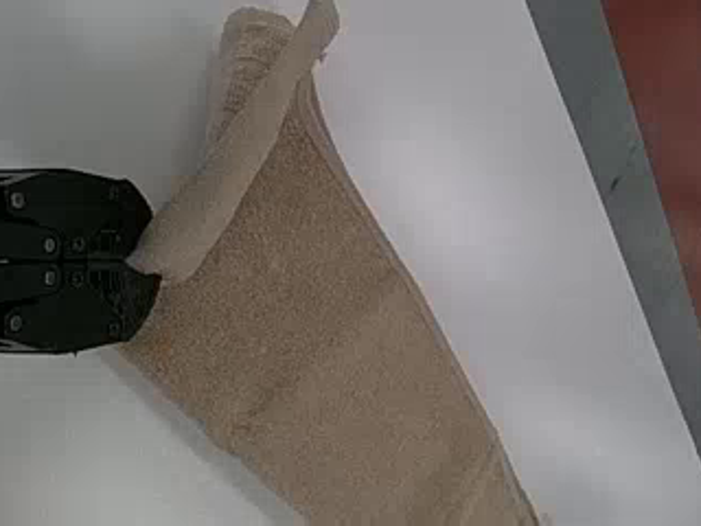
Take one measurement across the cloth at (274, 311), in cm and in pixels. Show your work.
True span ≈ 18.6 cm
Endpoints: (138, 365), (399, 262)
Span in the image = √((399 − 138)² + (365 − 262)²) = 281 px
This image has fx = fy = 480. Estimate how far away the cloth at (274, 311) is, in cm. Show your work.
Depth = focal length × true span / span in the image = 480 × 18.6 / 281 = 31.8 cm
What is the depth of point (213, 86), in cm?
26.0
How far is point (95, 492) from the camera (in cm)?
26.6
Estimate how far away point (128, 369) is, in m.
0.266
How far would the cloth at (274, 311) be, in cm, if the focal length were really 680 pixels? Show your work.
Depth = focal length × true span / span in the image = 680 × 18.6 / 281 = 45.0 cm
